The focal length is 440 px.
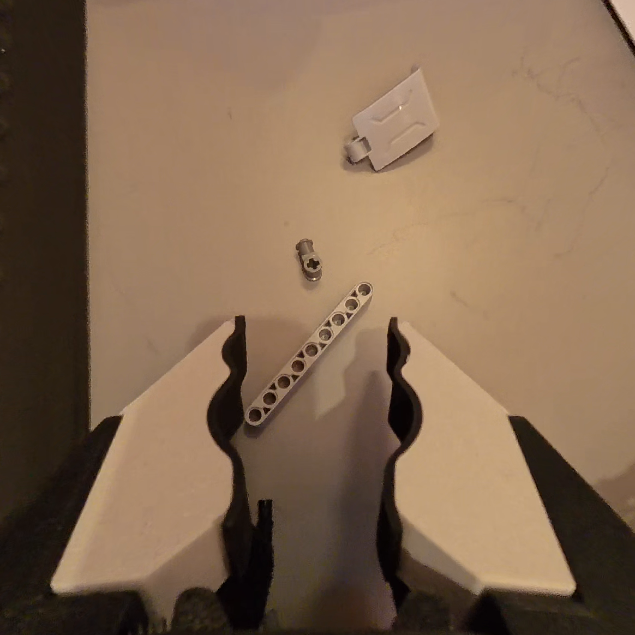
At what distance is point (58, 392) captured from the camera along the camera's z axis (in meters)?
0.154

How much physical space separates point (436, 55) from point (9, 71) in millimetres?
188

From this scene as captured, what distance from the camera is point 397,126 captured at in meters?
0.194

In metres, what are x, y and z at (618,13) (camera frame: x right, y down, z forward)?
(0.144, -0.142, 0.228)

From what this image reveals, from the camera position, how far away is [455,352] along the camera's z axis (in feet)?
0.568

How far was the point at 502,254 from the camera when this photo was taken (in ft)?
0.616

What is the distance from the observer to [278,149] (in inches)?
8.14

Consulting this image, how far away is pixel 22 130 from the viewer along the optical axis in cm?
18.5

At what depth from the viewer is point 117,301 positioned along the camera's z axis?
0.592 feet

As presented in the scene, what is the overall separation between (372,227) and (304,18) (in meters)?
0.118

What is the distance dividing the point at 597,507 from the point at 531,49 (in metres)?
0.228

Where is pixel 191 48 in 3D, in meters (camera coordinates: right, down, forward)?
(-0.060, -0.127, 0.227)

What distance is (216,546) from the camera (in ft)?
0.214

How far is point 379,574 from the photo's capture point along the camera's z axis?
144 mm

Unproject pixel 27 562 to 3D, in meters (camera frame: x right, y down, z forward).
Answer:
(-0.042, 0.036, 0.060)
